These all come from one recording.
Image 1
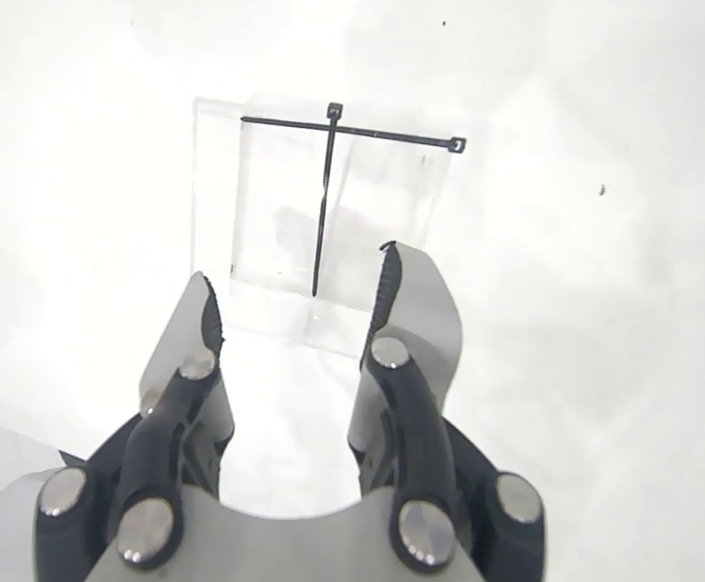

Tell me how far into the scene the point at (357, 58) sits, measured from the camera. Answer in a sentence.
I'd say 14.9 cm.
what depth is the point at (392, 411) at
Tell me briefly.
7.7 cm.
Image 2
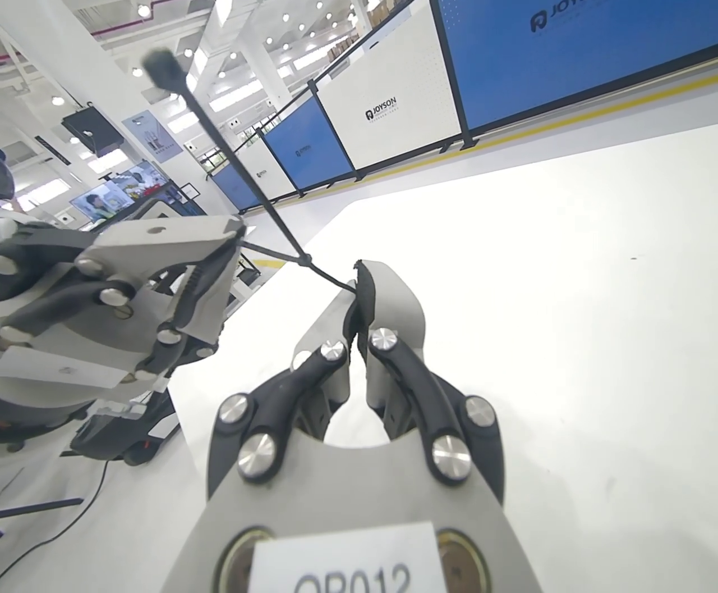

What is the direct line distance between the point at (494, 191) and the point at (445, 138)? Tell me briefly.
Around 228.9 cm, point to point.
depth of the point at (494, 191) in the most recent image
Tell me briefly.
39.5 cm, roughly.
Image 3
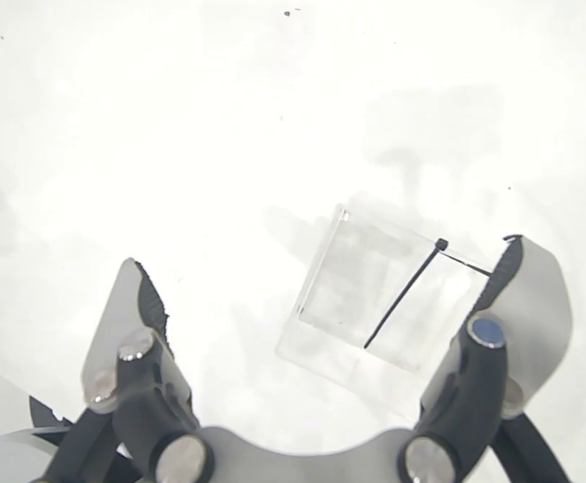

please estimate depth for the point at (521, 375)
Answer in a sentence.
The camera is 6.8 cm from the point at (521, 375).
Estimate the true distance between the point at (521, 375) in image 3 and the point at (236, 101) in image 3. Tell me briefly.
About 19.3 cm apart.
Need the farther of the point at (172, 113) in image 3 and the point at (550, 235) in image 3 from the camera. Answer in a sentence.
The point at (172, 113) in image 3 is the farther one.
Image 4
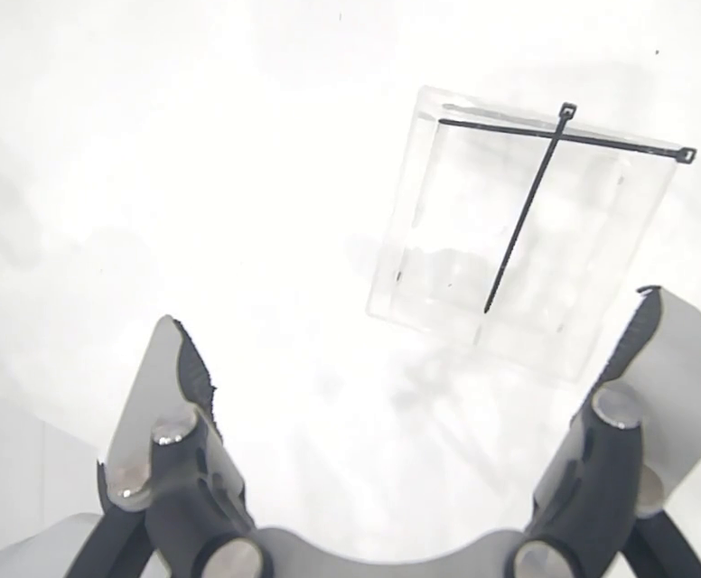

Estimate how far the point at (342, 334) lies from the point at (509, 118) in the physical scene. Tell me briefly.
About 13.4 cm.
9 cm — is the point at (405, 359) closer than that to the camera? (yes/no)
no
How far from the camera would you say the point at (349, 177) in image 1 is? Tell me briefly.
Around 16.8 cm.
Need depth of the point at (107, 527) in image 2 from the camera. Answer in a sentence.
The camera is 112.7 cm from the point at (107, 527) in image 2.
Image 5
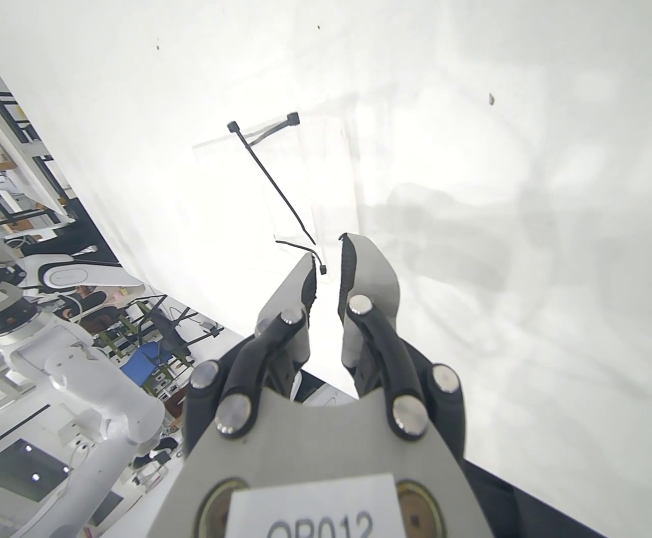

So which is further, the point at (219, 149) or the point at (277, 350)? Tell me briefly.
The point at (219, 149), I'd say.
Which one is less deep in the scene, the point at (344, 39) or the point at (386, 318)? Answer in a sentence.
The point at (386, 318) is nearer.
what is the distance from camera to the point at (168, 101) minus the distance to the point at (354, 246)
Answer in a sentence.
The point at (168, 101) sits 9.3 cm further back.
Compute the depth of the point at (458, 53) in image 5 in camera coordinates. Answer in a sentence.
The camera is 9.6 cm from the point at (458, 53) in image 5.
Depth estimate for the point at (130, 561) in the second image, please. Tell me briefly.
95.1 cm, roughly.
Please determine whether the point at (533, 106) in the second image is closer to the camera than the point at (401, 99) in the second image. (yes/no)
yes
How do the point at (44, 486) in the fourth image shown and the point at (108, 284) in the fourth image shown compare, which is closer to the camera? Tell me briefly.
Closer: the point at (108, 284) in the fourth image shown
